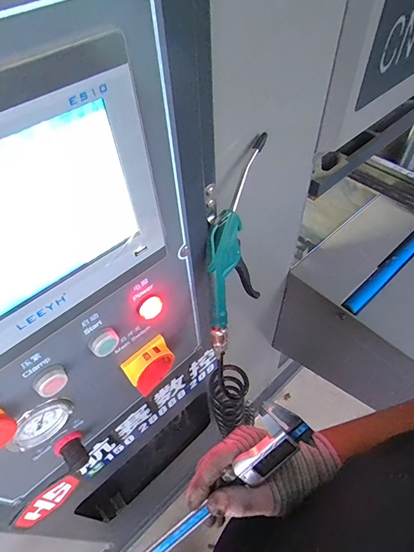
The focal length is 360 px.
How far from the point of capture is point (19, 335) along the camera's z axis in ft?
0.98

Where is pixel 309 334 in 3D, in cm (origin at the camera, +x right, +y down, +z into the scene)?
(25.4, 14.5, 87.6)

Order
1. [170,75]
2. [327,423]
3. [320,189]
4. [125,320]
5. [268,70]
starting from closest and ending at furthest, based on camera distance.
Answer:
[170,75] → [125,320] → [268,70] → [320,189] → [327,423]

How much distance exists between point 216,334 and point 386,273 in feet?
1.97

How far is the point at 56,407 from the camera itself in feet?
1.35

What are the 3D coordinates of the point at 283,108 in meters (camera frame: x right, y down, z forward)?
(0.115, -0.251, 0.535)

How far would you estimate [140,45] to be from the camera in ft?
0.77

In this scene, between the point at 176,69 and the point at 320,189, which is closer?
the point at 176,69

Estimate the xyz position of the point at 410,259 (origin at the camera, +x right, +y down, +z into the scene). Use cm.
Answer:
(50.2, -4.1, 87.6)

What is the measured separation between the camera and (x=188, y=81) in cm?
27.9

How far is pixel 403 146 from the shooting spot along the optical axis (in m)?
0.82

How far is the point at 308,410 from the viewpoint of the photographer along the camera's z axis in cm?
153.4

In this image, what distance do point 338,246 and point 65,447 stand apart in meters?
0.70

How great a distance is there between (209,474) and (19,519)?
16.09 inches

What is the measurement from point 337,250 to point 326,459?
0.59m

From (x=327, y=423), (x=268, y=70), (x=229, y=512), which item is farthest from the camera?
(x=327, y=423)

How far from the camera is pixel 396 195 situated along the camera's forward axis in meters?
0.90

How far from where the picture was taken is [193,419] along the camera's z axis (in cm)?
92.8

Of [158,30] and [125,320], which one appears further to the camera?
[125,320]

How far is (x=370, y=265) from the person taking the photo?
86.5 cm

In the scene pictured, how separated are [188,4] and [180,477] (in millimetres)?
1240

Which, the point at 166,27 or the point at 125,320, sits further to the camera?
the point at 125,320

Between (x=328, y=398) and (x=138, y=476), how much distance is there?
887mm
